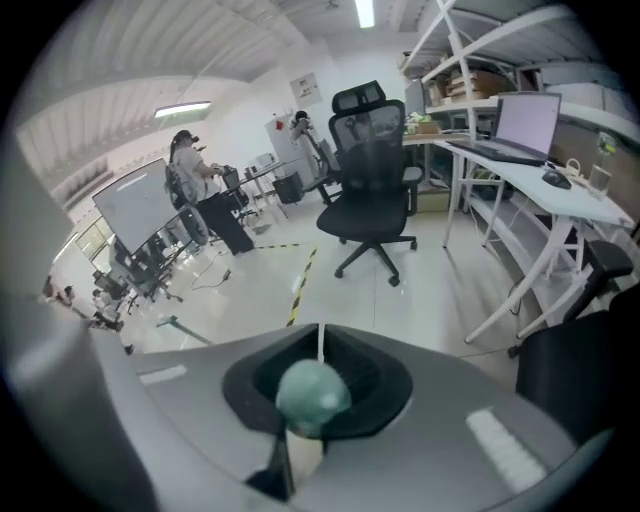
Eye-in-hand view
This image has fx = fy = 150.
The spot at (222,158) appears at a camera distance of 329.6 cm.
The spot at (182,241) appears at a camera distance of 228.3 cm.
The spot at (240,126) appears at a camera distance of 271.1 cm.
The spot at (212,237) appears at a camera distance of 274.3 cm.
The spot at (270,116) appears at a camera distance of 250.3 cm.
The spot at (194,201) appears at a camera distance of 120.1 cm.
